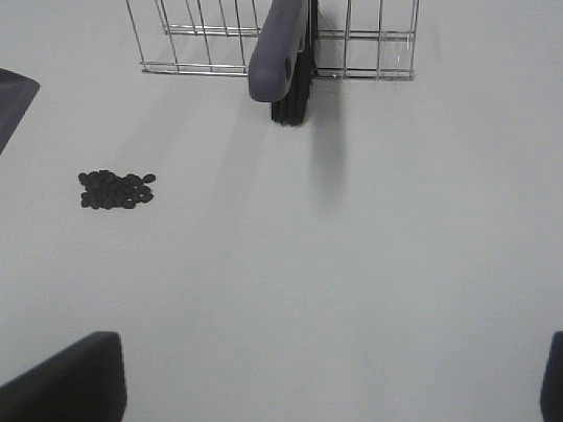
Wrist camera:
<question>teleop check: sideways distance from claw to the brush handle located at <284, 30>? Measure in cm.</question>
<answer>3.0 centimetres to the left</answer>
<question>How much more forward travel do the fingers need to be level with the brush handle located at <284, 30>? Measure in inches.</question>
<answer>12.0 inches</answer>
